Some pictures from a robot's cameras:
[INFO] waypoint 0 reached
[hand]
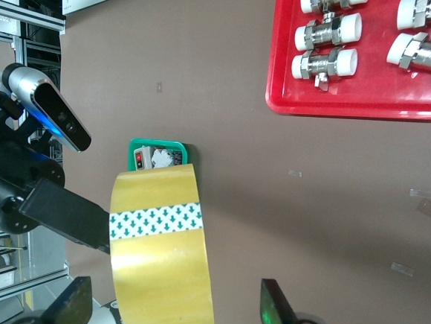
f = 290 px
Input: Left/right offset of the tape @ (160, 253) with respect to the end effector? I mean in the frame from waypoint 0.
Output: 0.9 cm to the left
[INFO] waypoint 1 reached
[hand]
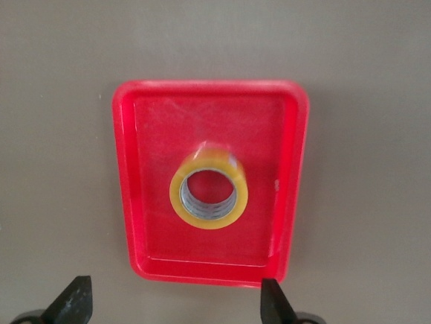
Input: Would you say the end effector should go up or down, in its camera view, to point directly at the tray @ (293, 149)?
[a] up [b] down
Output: [a]
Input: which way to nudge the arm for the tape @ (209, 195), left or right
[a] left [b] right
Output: [b]
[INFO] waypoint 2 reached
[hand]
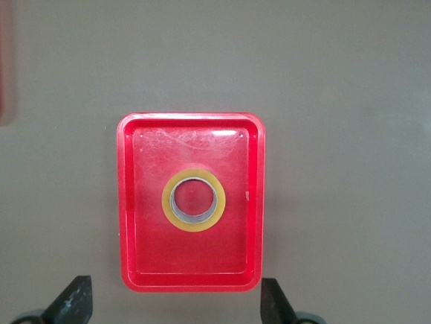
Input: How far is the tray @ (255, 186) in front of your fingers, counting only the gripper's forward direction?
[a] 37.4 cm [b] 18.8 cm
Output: [a]
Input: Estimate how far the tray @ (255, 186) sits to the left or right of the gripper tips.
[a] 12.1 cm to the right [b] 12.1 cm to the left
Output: [a]
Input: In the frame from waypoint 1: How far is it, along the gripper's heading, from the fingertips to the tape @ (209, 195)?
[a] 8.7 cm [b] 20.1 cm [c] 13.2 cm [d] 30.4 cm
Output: [d]
